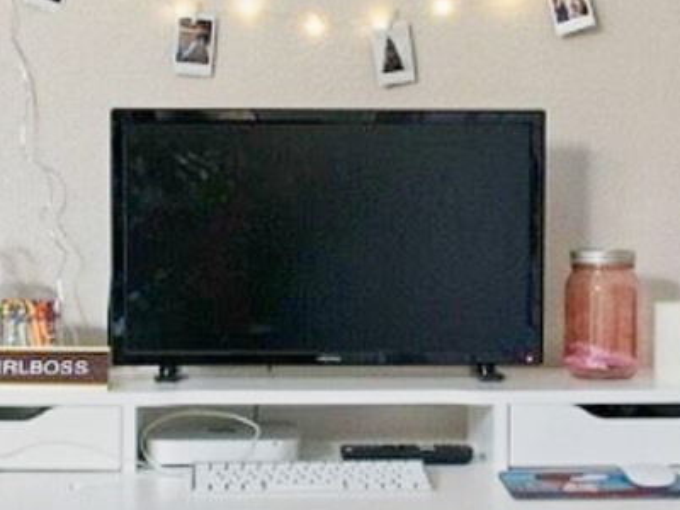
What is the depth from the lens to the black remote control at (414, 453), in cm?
221.7
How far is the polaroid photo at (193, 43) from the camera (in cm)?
238.5
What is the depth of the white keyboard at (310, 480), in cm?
203.3
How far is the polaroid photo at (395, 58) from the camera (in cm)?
239.6
